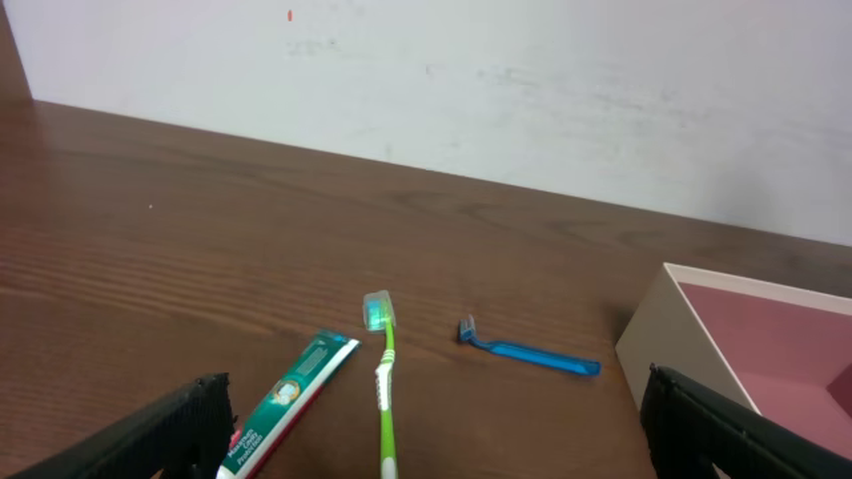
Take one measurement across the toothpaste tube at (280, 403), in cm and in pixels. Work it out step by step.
Actual size ≈ 2.2 cm
Endpoints: (268, 394), (297, 417)
Size in pixels = √((297 - 268)² + (417 - 394)²) = 37 px
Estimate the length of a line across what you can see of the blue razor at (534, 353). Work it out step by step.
Actual size ≈ 11.0 cm
Endpoints: (460, 326), (595, 375)
Size in pixels = √((595 - 460)² + (375 - 326)²) = 144 px
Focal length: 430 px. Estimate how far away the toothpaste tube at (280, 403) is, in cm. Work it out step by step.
Depth = focal length × actual size / size in pixels = 430 × 2.2 / 37 = 25.6 cm
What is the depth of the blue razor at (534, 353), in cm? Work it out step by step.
Depth = focal length × actual size / size in pixels = 430 × 11.0 / 144 = 32.8 cm
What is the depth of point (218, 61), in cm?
54.9
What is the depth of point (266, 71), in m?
0.552
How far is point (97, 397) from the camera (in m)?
0.251
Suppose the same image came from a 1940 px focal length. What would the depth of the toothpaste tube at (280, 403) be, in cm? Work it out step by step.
Depth = focal length × actual size / size in pixels = 1940 × 2.2 / 37 = 115.4 cm
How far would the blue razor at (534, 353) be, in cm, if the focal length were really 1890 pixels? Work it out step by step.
Depth = focal length × actual size / size in pixels = 1890 × 11.0 / 144 = 144.4 cm
